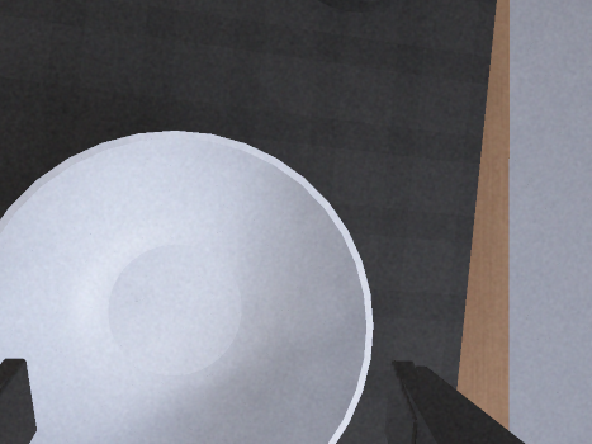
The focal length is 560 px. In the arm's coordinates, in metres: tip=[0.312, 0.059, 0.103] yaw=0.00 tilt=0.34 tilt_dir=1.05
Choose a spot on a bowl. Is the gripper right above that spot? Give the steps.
Bowl: at (173, 330)
Where the gripper would land: (185, 294)
Gap right in the picture: about -0.006 m
Gap up in the picture: about -0.018 m
Picture right, in the arm's axes = (cos(yaw), sin(yaw)) = (cos(0.00), sin(0.00)) = (1.000, 0.000)
Picture up, in the arm's axes = (-sin(yaw), cos(yaw)) = (0.000, 1.000)
Move = gap right * picture right + gap up * picture up = -0.006 * (1.000, 0.000) + (-0.018) * (0.000, 1.000) = (-0.006, -0.018) m
New position = tip + move = (0.312, 0.059) + (-0.006, -0.018) = (0.306, 0.041) m
Distance to move = sqrt((-0.006)^2 + (-0.018)^2) = 0.019 m
Lined up (within 0.02 m)? 0.019 < 0.02, so yes
